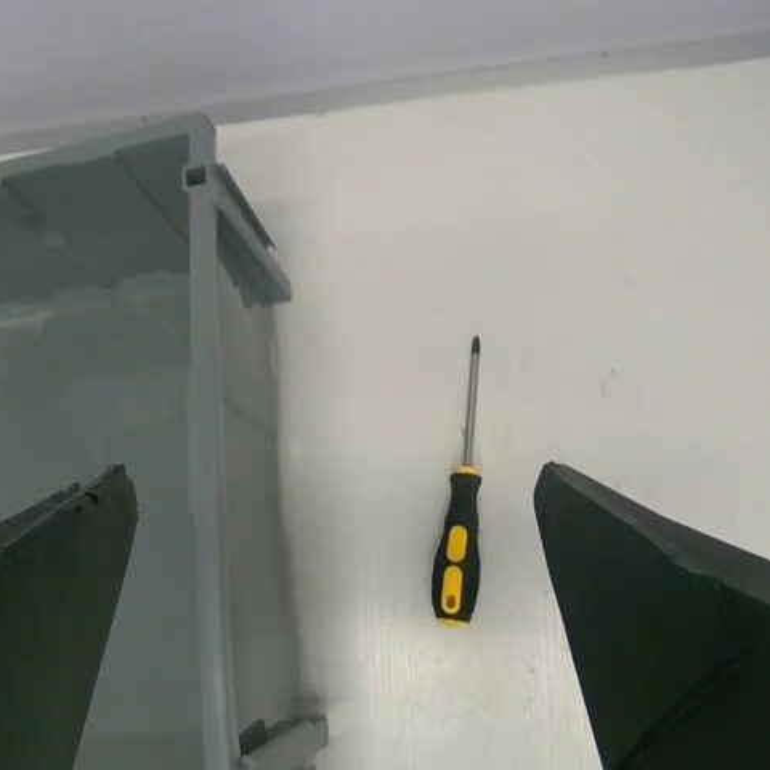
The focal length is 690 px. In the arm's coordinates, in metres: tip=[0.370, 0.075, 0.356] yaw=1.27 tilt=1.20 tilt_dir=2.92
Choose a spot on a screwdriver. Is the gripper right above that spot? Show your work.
Screwdriver: pixel (456, 543)
Where the gripper would land: (440, 561)
Gap right in the picture ≈ 0.010 m
Gap up in the picture ≈ 0.011 m
Picture right, in the arm's axes = (cos(yaw), sin(yaw)) = (cos(1.27), sin(1.27)) = (0.296, 0.955)
Picture up, in the arm's axes = (-sin(yaw), cos(yaw)) = (-0.955, 0.296)
Move = gap right × picture right + gap up × picture up = 0.010 × (0.296, 0.955) + 0.011 × (-0.955, 0.296) = (-0.008, 0.013) m
Goal = tip + move = (0.370, 0.075) + (-0.008, 0.013) = (0.362, 0.088) m
Length of the move = √((-0.008)² + 0.013²) = 0.015 m
Lined up (within 0.02 m)? 0.015 < 0.02, so yes
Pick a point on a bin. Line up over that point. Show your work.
Bin: pixel (207, 466)
Where the gripper would land: (440, 561)
Gap right in the picture ≈ -0.102 m
Gap up in the picture ≈ 0.038 m
Picture right, in the arm's axes = (cos(yaw), sin(yaw)) = (cos(1.27), sin(1.27)) = (0.296, 0.955)
Picture up, in the arm's axes = (-sin(yaw), cos(yaw)) = (-0.955, 0.296)
Move = gap right × picture right + gap up × picture up = -0.102 × (0.296, 0.955) + 0.038 × (-0.955, 0.296) = (-0.066, -0.086) m
Goal = tip + move = (0.370, 0.075) + (-0.066, -0.086) = (0.304, -0.011) m
Length of the move = √((-0.066)² + (-0.086)²) = 0.108 m
Lined up to begin with (within 0.02 m)? 0.108 ≥ 0.02, so no
